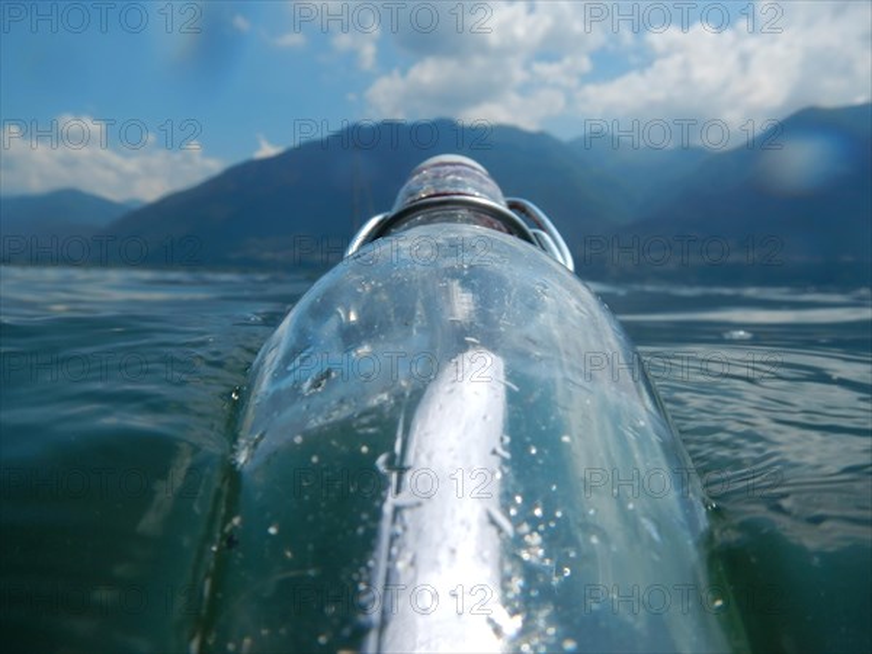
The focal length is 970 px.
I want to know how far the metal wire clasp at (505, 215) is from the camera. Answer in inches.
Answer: 8.5 inches.
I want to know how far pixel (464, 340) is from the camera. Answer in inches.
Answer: 5.4 inches.
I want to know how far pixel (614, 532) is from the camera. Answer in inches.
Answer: 4.8 inches.
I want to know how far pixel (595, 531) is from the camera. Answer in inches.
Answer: 4.7 inches.
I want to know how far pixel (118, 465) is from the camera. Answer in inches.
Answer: 5.9 inches.
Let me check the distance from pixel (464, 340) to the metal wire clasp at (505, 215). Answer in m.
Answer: 0.084 meters.
